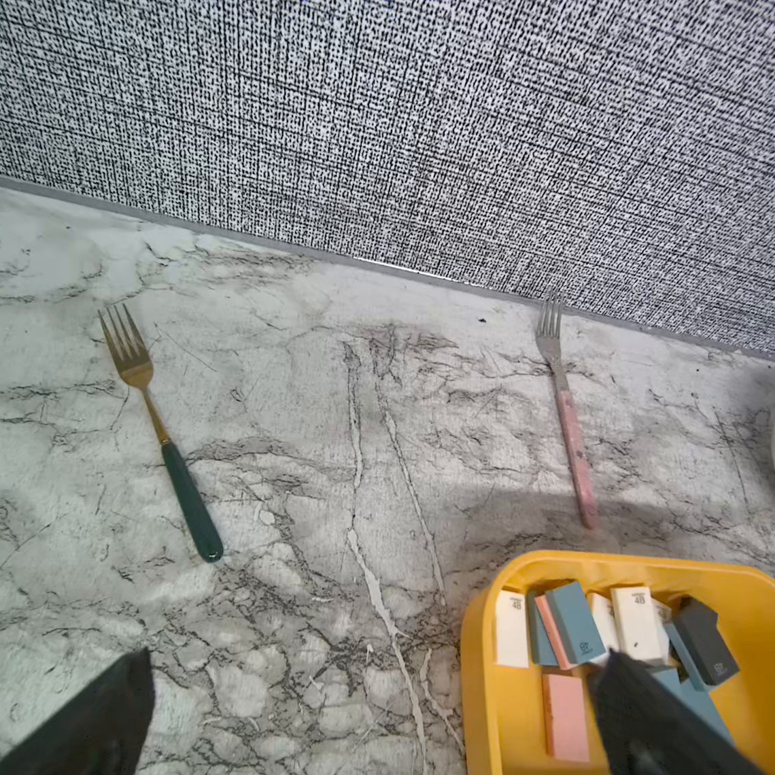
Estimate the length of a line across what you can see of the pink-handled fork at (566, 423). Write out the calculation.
Physical size ≈ 20.3 cm
Endpoints: (544, 304), (586, 527)
Size in pixels = √((586 − 544)² + (527 − 304)²) = 227 px
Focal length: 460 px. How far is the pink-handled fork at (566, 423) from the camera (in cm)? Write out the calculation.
Distance from the camera = focal length × physical size ÷ size in pixels = 460 × 20.3 ÷ 227 = 41.1 cm
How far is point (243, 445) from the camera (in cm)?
33.0
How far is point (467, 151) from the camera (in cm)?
37.6
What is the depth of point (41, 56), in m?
0.336
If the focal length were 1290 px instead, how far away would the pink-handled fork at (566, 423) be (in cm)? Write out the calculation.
Distance from the camera = focal length × physical size ÷ size in pixels = 1290 × 20.3 ÷ 227 = 115.4 cm
